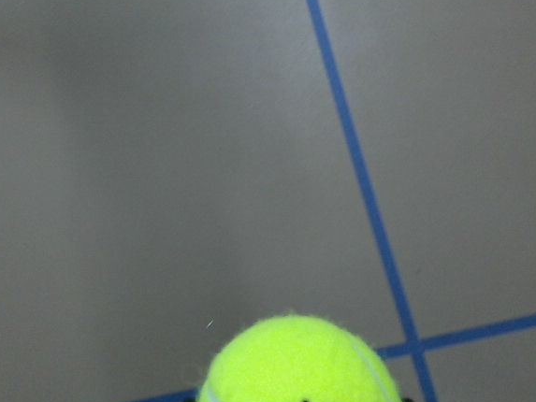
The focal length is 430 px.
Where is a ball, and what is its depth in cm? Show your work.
Location: (292, 360)
Endpoints: (213, 360), (381, 360)
Apparent size = 381 - 213 = 168 px
True size ~ 5.3 cm
Distance from the camera = focal length * true size / apparent size = 430 * 5.3 / 168 = 13.6 cm
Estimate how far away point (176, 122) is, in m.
0.348
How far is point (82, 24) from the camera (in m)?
0.363
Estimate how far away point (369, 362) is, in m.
0.132
